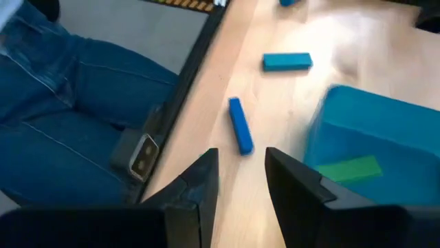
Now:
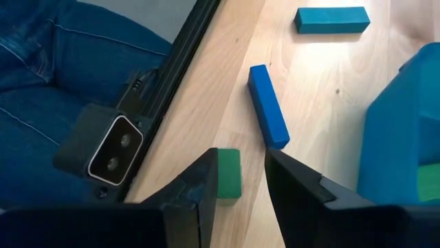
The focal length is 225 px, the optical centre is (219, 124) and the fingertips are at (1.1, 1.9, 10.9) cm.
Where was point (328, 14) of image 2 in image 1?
[284, 58]
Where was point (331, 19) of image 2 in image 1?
[286, 62]
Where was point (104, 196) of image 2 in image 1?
[133, 188]
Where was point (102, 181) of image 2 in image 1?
[135, 176]
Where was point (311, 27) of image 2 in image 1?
[273, 67]
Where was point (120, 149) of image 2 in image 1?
[145, 156]
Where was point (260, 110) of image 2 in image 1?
[235, 128]
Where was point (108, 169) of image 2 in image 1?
[138, 169]
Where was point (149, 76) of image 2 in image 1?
[161, 107]
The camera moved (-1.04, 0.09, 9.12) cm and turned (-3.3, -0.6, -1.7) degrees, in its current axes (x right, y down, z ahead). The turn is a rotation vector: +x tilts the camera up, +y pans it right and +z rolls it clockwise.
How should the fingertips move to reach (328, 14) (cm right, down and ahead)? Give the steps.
Match in image 1: (284, 58)
Lens distortion: small
With the camera's turn undone = (284, 58) rotated by (3.3, 0.6, 1.7) degrees = (290, 45)
Parallax in x = 290 - 328 = -38 px
Pixels from centre = 290 - 219 = 71 px
Depth = (focal length × move right - pixels from centre × move ahead) / parallax = (225 × (-1.04) - 71 × 9.12) / (-38) = (-234 - 647.52) / (-38) = -881.52 / (-38) = 23.2 cm
Right of the camera ≈ 11.4 cm
Down from the camera ≈ -11.5 cm
Offset = (right, down, depth) - fingertips = (11.4, -11.5, 23.2) - (1.1, 1.9, 10.9) = (10.3, -13.4, 12.3) cm
Is that point where the fingertips would close? no
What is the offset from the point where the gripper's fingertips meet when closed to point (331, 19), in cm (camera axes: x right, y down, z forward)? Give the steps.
Match in image 1: (286, 62)
Lens distortion: small
With the camera's turn undone = (286, 62) rotated by (3.3, 0.6, 1.7) degrees = (292, 50)
Parallax in x = 292 - 331 = -39 px
Pixels from centre = 292 - 219 = 73 px
Depth = (focal length × move right - pixels from centre × move ahead) / parallax = (225 × (-1.04) - 73 × 9.12) / (-39) = (-234 - 665.76) / (-39) = -899.76 / (-39) = 23.1 cm
Right of the camera ≈ 11.7 cm
Down from the camera ≈ -10.9 cm
Offset = (right, down, depth) - fingertips = (11.7, -10.9, 23.1) - (1.1, 1.9, 10.9) = (10.6, -12.8, 12.2) cm
Is that point where the fingertips would close? no
